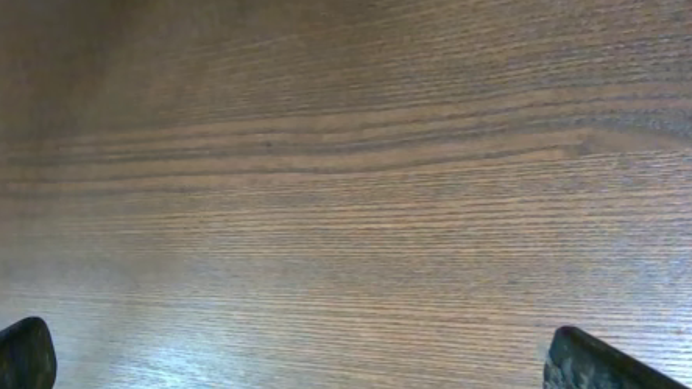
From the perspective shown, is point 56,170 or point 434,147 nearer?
point 434,147

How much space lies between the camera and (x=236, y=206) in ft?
0.888

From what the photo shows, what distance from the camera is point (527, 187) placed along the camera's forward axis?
22.2 centimetres

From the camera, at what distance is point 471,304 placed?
0.780ft

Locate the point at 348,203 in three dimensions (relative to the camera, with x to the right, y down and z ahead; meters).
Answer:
(0.001, 0.004, 0.249)

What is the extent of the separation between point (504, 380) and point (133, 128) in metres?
0.235

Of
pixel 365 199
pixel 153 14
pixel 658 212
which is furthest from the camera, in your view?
pixel 153 14

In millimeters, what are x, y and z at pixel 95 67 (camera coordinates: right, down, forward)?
(-151, -76, 289)

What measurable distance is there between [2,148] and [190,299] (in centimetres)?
17.5

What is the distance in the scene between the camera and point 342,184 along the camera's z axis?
24.9 centimetres

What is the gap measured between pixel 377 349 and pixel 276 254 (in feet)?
0.228

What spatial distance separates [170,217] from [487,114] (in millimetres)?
180

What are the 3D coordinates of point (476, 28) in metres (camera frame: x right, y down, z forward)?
(0.055, -0.071, 0.218)

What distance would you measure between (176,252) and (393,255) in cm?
12.8

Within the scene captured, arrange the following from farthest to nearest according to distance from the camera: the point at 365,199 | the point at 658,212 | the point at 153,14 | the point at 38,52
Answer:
the point at 38,52 > the point at 153,14 > the point at 365,199 > the point at 658,212

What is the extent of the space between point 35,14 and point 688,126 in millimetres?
352

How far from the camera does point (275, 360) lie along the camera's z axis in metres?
0.278

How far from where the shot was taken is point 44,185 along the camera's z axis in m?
0.317

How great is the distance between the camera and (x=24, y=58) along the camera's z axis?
0.307 meters

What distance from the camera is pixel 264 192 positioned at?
0.865ft

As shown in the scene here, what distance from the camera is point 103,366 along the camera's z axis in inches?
12.69

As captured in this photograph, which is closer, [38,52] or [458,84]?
[458,84]

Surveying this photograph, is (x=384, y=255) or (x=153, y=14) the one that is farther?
(x=153, y=14)
